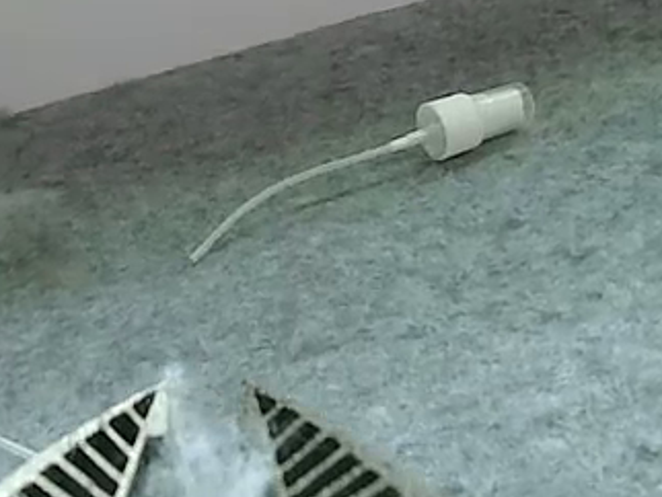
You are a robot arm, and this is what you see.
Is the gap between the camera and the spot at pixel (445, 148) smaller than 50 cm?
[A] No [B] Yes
[B] Yes
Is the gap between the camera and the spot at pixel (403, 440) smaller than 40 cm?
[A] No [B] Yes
[B] Yes
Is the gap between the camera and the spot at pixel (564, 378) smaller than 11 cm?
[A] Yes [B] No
[B] No
